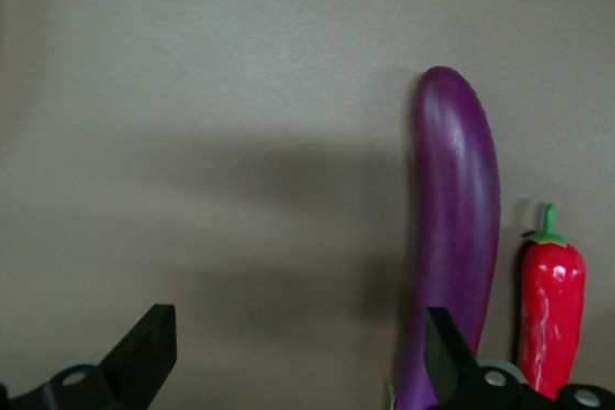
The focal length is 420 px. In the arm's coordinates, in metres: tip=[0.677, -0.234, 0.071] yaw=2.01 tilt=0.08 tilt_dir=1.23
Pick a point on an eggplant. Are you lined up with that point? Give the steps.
Eggplant: pixel (453, 216)
Spot straight below the gripper: (302, 247)
Gap right in the picture: about 0.074 m
Gap up in the picture: about 0.025 m
Picture right, in the arm's axes = (cos(yaw), sin(yaw)) = (cos(2.01), sin(2.01)) = (-0.425, 0.905)
Picture up, in the arm's axes = (-sin(yaw), cos(yaw)) = (-0.905, -0.425)
Move = gap right * picture right + gap up * picture up = 0.074 * (-0.425, 0.905) + 0.025 * (-0.905, -0.425) = (-0.054, 0.056) m
Goal = tip + move = (0.677, -0.234) + (-0.054, 0.056) = (0.623, -0.178) m
Length of the move = sqrt((-0.054)^2 + 0.056^2) = 0.078 m
Lined up (within 0.02 m)? 0.078 >= 0.02, so no
